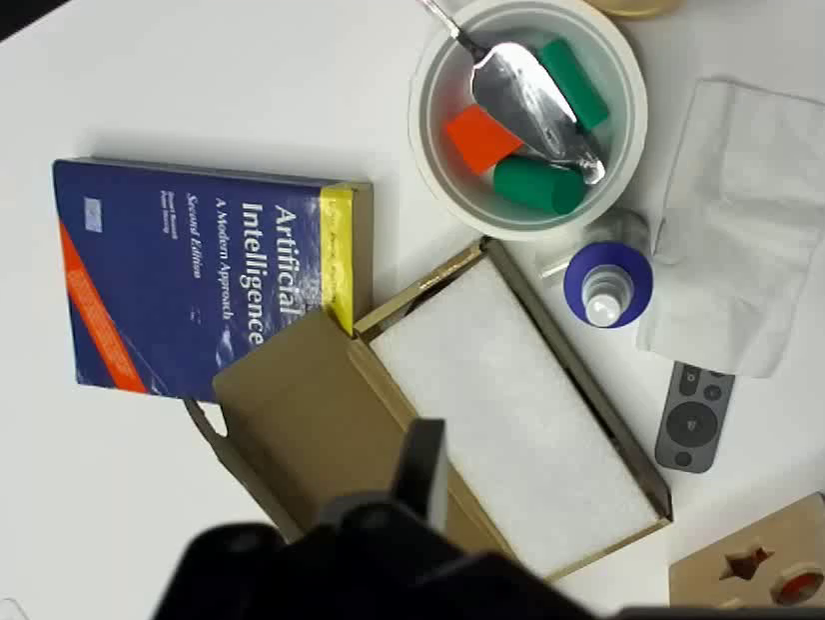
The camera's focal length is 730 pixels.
1. Along its longest axis, how long is the flat white slab? I need it in cm.
about 23.6 cm
2. What's the camera's distance to the dark-grey remote control? I need it in cm.
about 57.0 cm
3. What depth does the camera see the thick blue book at? I need it in cm.
about 56.7 cm
4. What is the distance between the camera and the flat white slab? I need it in cm.
about 55.5 cm
